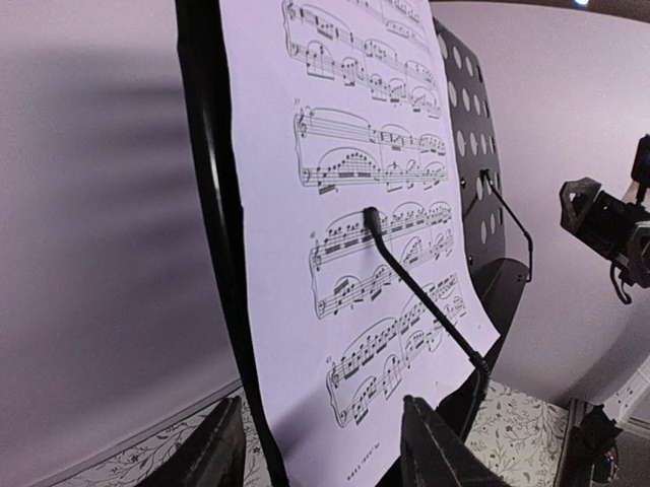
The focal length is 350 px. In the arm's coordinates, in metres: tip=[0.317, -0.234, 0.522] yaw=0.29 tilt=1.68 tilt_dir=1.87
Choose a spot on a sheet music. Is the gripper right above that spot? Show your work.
Sheet music: pixel (341, 126)
Going straight down, the gripper lands at: (313, 483)
Gap right in the image ≈ 0.001 m
Gap up in the image ≈ 0.069 m
Image right, in the arm's axes = (cos(yaw), sin(yaw)) = (cos(0.29), sin(0.29)) = (0.958, 0.286)
Image up, in the arm's axes = (-sin(yaw), cos(yaw)) = (-0.286, 0.958)
Move = gap right × image right + gap up × image up = 0.001 × (0.958, 0.286) + 0.069 × (-0.286, 0.958) = (-0.019, 0.066) m
Target = tip + move = (0.317, -0.234) + (-0.019, 0.066) = (0.298, -0.168) m
Distance to move = √((-0.019)² + 0.066²) = 0.069 m
Lined up (within 0.02 m)? 0.069 ≥ 0.02, so no
